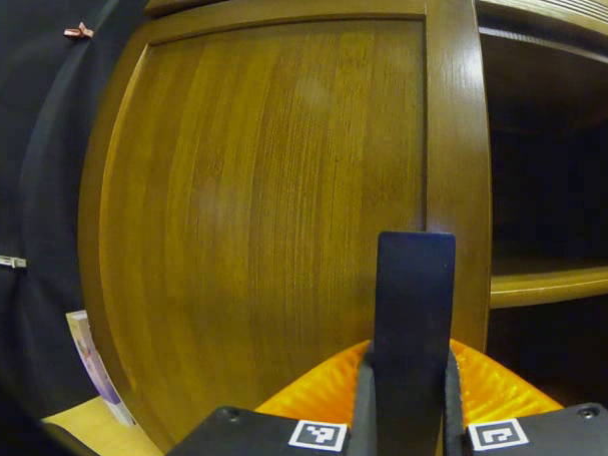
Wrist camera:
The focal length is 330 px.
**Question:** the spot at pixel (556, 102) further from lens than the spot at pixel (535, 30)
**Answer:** Yes

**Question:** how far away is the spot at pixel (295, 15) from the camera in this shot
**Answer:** 6.3 in

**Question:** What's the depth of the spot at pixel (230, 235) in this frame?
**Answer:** 6.6 in

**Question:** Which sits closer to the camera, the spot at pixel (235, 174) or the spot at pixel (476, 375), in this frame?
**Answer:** The spot at pixel (476, 375)

